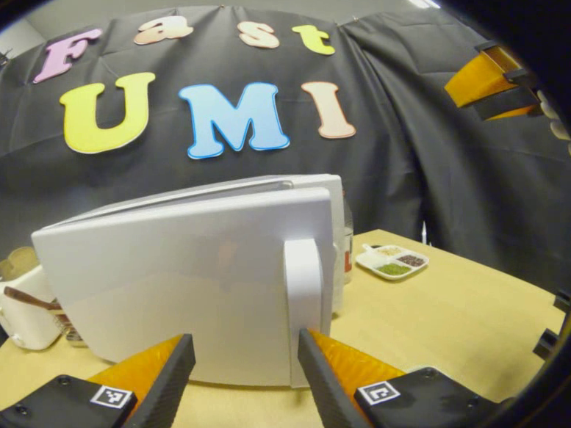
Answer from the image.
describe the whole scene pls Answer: A large white boxy appliance sits on a light wooden table, with the gripper's black and orange fingers in front of it. A sectioned dish of food bits is on the right and a white container with utensils is on the left. Behind it all is a black backdrop with colorful letters on it.
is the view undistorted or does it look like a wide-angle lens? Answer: Wide-angle, with dark curved edges
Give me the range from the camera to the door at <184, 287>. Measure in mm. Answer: approx. 163 mm
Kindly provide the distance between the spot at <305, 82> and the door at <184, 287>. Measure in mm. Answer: approx. 991 mm
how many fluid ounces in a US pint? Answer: 16 fl oz
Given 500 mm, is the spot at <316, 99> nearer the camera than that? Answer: no
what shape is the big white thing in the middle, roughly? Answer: Boxy, with flat rectangular sides
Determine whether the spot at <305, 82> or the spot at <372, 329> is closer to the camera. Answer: the spot at <372, 329>
